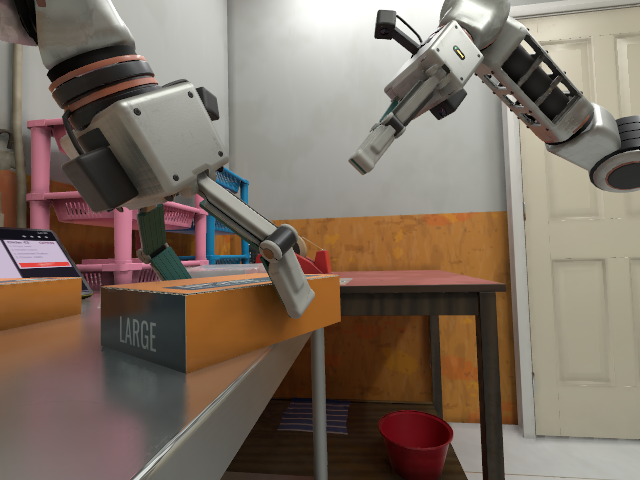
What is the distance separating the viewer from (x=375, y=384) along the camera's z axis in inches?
67.65

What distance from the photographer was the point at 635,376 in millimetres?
1473

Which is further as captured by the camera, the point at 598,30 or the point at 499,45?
the point at 598,30

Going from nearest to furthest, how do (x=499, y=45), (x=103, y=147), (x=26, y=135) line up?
(x=103, y=147)
(x=499, y=45)
(x=26, y=135)

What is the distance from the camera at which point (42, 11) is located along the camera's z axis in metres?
0.18

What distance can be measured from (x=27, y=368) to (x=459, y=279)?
3.562ft

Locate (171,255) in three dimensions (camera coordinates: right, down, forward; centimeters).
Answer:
(-15.1, 1.6, 33.2)

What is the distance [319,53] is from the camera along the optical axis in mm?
1830

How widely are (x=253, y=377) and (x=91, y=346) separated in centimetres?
15.3

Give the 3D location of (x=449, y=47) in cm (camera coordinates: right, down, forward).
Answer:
(14.5, -21.6, 36.7)

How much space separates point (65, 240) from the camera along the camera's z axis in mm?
823

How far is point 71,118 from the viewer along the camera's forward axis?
0.21 m

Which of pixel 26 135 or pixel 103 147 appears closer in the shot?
pixel 103 147

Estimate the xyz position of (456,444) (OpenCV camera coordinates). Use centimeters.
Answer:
(61.4, 92.0, 147.3)

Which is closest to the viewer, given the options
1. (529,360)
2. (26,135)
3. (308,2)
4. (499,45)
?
(499,45)

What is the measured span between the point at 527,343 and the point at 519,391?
0.877ft

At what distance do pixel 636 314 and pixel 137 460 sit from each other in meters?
2.06

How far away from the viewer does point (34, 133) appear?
701 mm

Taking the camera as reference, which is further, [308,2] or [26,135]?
[308,2]

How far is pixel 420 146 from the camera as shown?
173.9cm

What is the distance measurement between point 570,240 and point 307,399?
4.885 feet

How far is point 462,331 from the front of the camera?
1674 millimetres

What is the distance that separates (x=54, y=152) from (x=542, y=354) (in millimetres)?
1981
